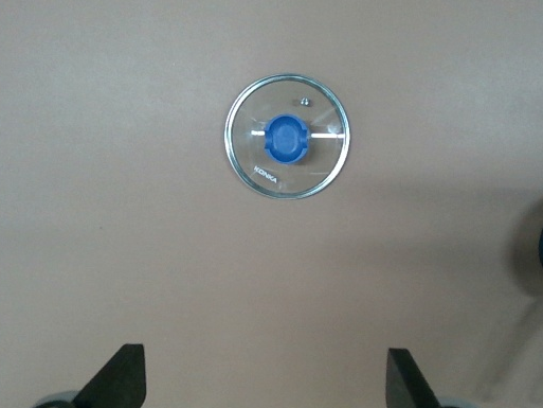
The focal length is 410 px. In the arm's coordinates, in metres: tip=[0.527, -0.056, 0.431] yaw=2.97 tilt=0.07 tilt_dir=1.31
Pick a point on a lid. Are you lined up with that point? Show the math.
Lid: at (287, 131)
Going straight down, the gripper lands at: (287, 211)
Offset right in the image ~ 0.004 m
Offset up in the image ~ 0.110 m
Image right, in the arm's axes = (cos(yaw), sin(yaw)) = (cos(2.97), sin(2.97)) = (-0.985, 0.171)
Image up, in the arm's axes = (-sin(yaw), cos(yaw)) = (-0.171, -0.985)
Move = offset right * image right + offset up * image up = 0.004 * (-0.985, 0.171) + 0.110 * (-0.171, -0.985) = (-0.023, -0.108) m
Goal = tip + move = (0.527, -0.056) + (-0.023, -0.108) = (0.504, -0.164) m
Distance to move = sqrt((-0.023)**2 + (-0.108)**2) = 0.110 m
Lined up (within 0.02 m)? 0.110 >= 0.02, so no
